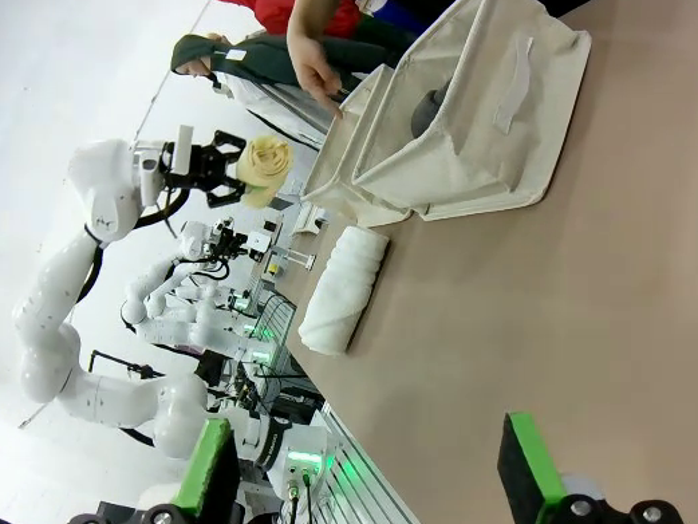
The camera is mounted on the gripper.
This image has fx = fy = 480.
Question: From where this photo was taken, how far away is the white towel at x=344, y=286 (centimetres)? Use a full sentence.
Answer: The white towel at x=344, y=286 appears at a camera distance of 74.8 centimetres.

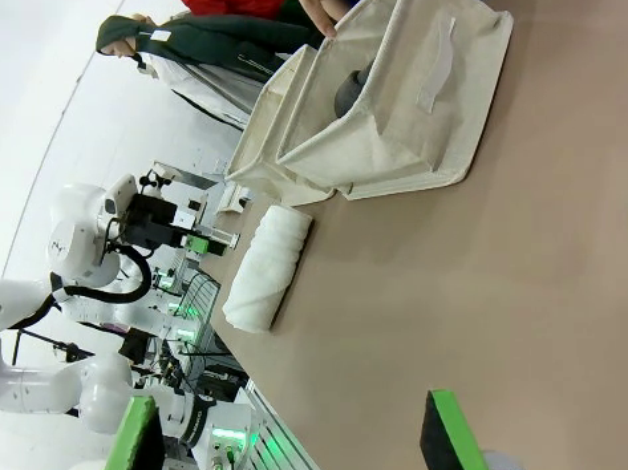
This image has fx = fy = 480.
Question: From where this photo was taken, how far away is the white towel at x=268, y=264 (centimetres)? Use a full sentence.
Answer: The white towel at x=268, y=264 appears at a camera distance of 74.8 centimetres.

